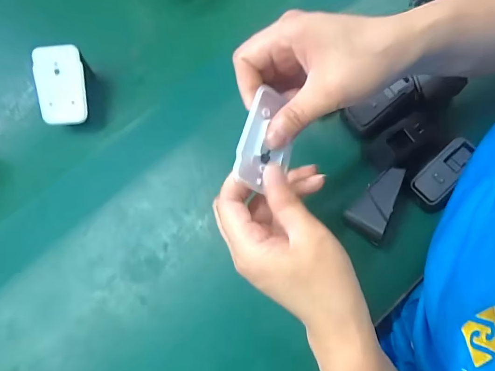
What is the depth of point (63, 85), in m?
0.330
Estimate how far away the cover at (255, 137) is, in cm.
24.1
